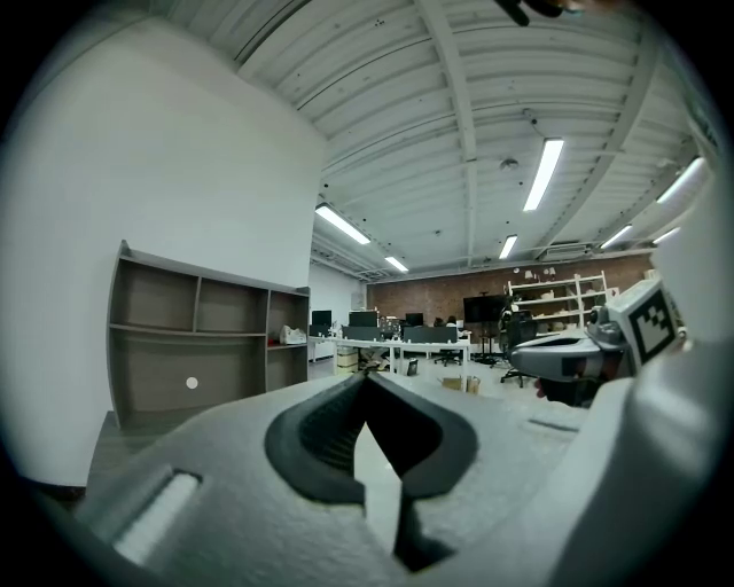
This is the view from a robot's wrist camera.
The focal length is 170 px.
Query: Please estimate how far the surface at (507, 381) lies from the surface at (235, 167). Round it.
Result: 417 cm
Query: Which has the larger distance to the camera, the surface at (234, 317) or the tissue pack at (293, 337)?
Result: The tissue pack at (293, 337)
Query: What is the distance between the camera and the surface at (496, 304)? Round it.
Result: 417 cm
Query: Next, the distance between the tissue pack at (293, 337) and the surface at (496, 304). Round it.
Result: 519 cm
